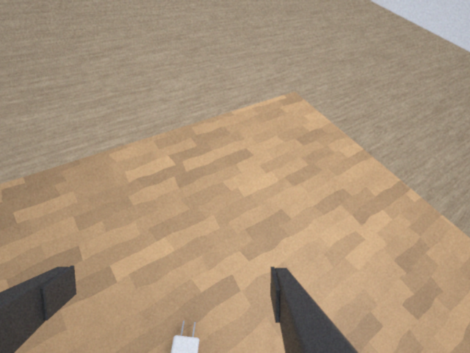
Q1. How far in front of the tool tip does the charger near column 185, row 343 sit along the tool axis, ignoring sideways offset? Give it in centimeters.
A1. 16.7

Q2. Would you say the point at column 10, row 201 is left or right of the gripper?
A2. left

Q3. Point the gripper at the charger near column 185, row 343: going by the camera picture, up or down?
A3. down

